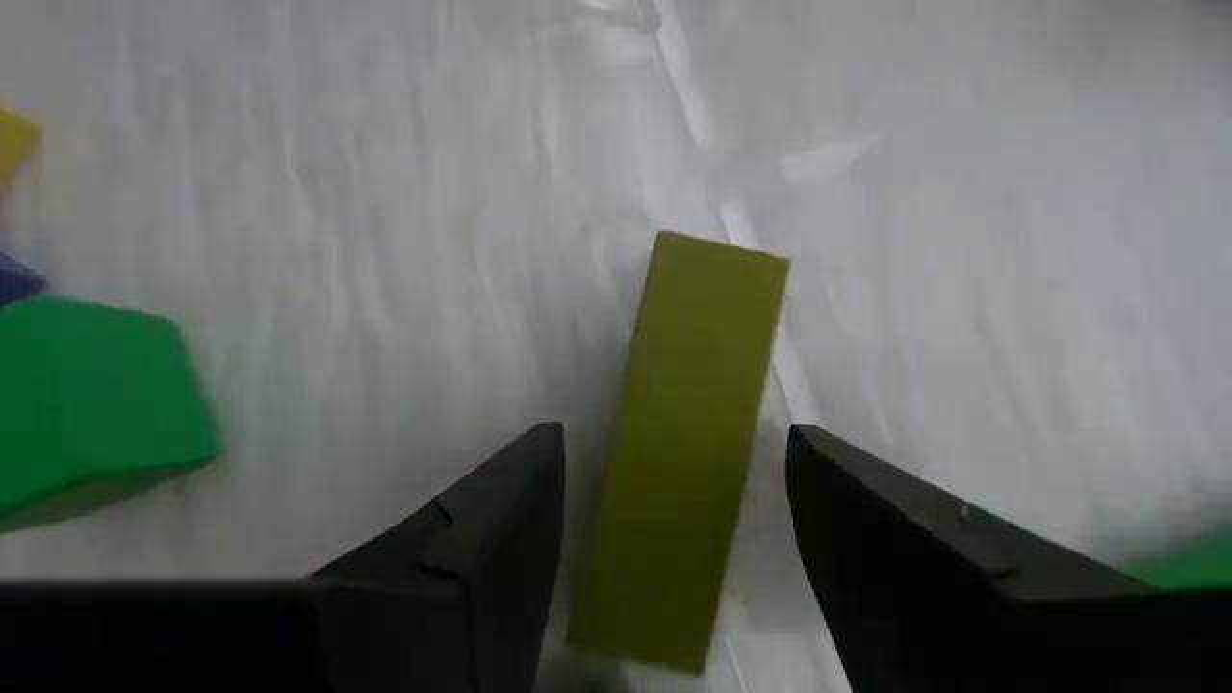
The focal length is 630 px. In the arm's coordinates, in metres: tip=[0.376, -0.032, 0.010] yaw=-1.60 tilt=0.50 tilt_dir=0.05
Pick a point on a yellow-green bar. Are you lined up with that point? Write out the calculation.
Yellow-green bar: pixel (684, 453)
Spot straight below the gripper: (676, 452)
Error right in the picture ≈ 0.002 m
Error up in the picture ≈ 0.000 m
Picture right, in the arm's axes = (cos(yaw), sin(yaw)) = (cos(-1.60), sin(-1.60)) = (-0.029, -1.000)
Picture up, in the arm's axes = (-sin(yaw), cos(yaw)) = (1.000, -0.029)
Move = error right × picture right + error up × picture up = 0.002 × (-0.029, -1.000) + 0.000 × (1.000, -0.029) = (0.000, -0.002) m
Goal = tip + move = (0.376, -0.032) + (0.000, -0.002) = (0.376, -0.034) m
Length of the move = √(0.000² + (-0.002)²) = 0.002 m
Lined up (within 0.02 m)? 0.002 < 0.02, so yes
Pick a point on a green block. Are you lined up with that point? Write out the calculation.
Green block: pixel (97, 414)
Spot straight below the gripper: (676, 452)
Error right in the picture ≈ -0.093 m
Error up in the picture ≈ 0.006 m
Picture right, in the arm's axes = (cos(yaw), sin(yaw)) = (cos(-1.60), sin(-1.60)) = (-0.029, -1.000)
Picture up, in the arm's axes = (-sin(yaw), cos(yaw)) = (1.000, -0.029)
Move = error right × picture right + error up × picture up = -0.093 × (-0.029, -1.000) + 0.006 × (1.000, -0.029) = (0.009, 0.093) m
Goal = tip + move = (0.376, -0.032) + (0.009, 0.093) = (0.385, 0.061) m
Length of the move = √(0.009² + 0.093²) = 0.093 m
Lined up (within 0.02 m)? 0.093 ≥ 0.02, so no
